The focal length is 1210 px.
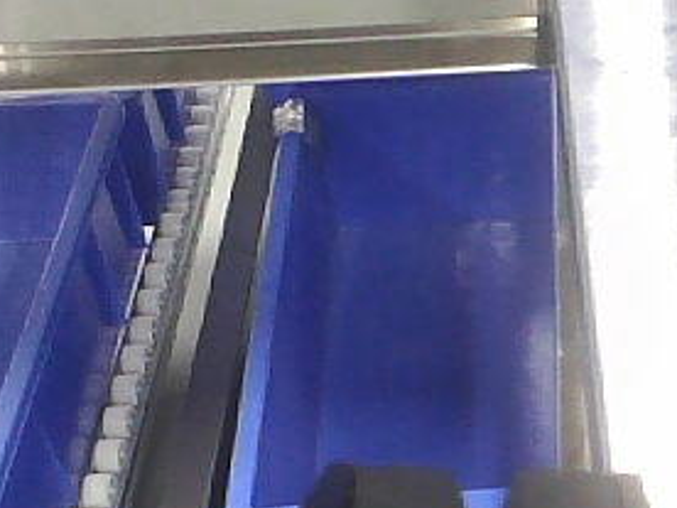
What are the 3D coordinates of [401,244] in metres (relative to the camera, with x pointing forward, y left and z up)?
(1.151, -0.059, 0.009)

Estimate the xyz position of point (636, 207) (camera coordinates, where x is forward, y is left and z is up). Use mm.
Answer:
(316, -78, 12)

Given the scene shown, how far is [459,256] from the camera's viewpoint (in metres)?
1.125

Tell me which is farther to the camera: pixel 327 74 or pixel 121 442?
pixel 121 442

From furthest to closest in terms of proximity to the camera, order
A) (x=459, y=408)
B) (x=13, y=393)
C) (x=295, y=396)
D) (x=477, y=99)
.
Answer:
(x=477, y=99)
(x=459, y=408)
(x=295, y=396)
(x=13, y=393)

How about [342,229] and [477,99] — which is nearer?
[477,99]

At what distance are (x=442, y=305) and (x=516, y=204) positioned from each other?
0.137 meters

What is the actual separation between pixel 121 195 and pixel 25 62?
1.597 ft

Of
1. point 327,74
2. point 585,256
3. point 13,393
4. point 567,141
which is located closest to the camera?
point 585,256

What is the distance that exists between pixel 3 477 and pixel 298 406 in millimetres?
211

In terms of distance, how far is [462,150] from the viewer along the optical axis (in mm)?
1106

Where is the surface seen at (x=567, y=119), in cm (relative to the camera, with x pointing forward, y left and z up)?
(36.0, -6.8, 4.0)

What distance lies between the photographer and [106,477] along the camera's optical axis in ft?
3.245

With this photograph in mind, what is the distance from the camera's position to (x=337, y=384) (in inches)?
39.78

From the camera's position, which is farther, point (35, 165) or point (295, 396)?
point (35, 165)

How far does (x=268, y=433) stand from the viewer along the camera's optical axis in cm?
81.6

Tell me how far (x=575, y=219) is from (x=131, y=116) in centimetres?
84.3

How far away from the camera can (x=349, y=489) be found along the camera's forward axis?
11.7 cm

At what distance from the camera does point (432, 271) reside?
1.113 m

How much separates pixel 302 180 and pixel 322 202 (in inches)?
3.14

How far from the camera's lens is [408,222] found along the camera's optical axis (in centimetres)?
115.6

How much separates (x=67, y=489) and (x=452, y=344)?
33.0cm

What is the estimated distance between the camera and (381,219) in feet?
3.787
